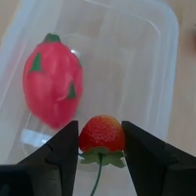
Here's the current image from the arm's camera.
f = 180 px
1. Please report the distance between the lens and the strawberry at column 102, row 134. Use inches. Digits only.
3.6
